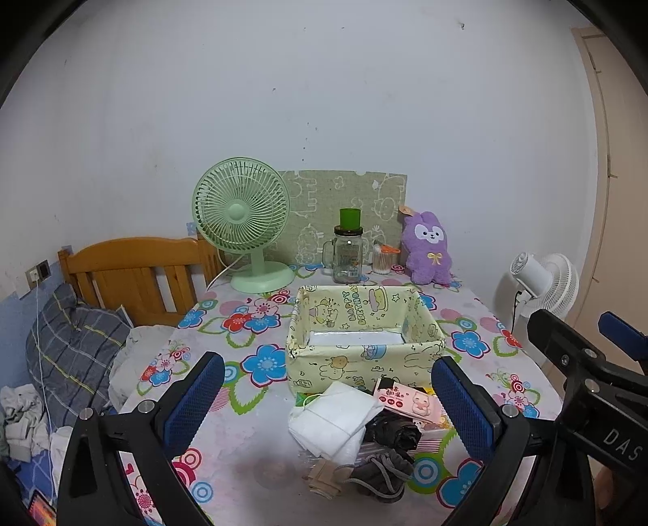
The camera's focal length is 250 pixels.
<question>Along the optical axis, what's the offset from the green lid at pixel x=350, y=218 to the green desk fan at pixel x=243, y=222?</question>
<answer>Roughly -10.3 cm.</answer>
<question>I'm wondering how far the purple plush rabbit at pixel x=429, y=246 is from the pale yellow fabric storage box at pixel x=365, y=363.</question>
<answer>Around 45.6 cm, point to point.</answer>
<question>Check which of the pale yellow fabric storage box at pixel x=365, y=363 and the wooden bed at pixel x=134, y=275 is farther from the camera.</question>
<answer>The wooden bed is the more distant one.</answer>
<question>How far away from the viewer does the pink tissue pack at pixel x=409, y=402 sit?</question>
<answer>Somewhere near 26.1 cm.</answer>
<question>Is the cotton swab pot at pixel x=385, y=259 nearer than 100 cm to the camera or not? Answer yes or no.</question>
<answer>Yes.</answer>
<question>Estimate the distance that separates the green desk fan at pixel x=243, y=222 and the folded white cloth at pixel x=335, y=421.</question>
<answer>It's about 40.7 cm.</answer>
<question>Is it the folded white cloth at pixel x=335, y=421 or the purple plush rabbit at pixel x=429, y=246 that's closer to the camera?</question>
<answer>The nearer one is the folded white cloth.</answer>
